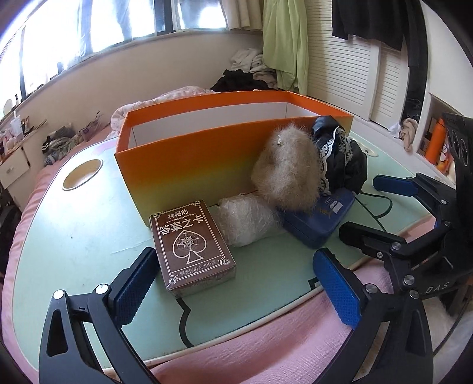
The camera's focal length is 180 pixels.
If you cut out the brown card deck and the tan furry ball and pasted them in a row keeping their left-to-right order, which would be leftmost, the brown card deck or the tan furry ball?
The brown card deck
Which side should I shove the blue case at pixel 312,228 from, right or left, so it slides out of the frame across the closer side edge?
Left
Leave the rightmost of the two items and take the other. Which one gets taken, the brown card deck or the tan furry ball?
The brown card deck
